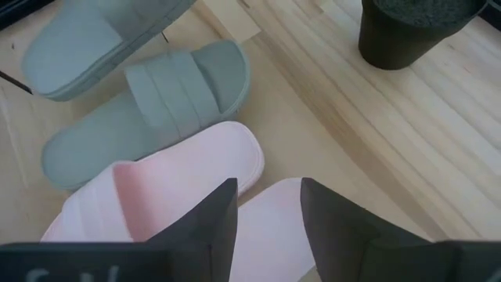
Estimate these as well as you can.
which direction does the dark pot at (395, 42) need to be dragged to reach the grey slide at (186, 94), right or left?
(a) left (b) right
(a)
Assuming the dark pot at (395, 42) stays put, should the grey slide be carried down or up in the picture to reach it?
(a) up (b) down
(a)
